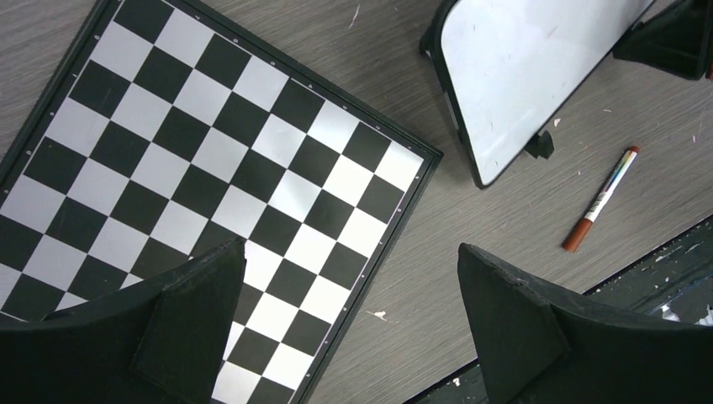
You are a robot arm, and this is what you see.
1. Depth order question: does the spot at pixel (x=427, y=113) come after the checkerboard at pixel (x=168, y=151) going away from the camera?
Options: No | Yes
Yes
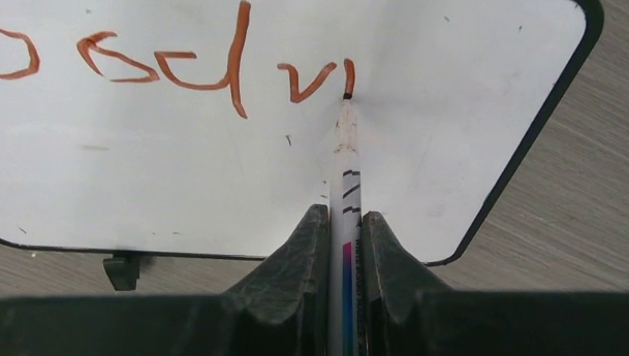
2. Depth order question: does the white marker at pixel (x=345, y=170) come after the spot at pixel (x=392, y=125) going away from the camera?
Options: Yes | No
No
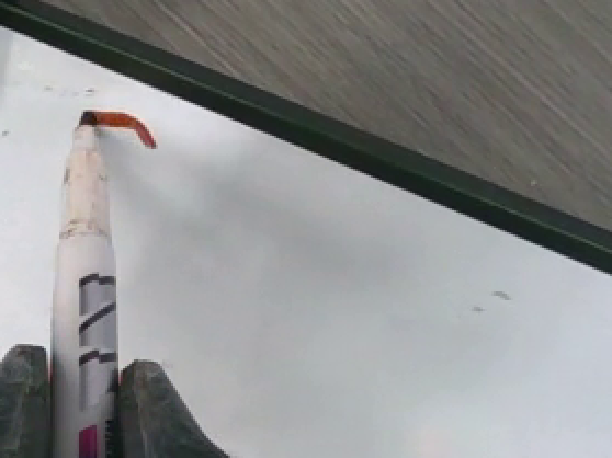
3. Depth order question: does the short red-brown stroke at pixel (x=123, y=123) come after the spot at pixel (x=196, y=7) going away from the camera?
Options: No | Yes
No
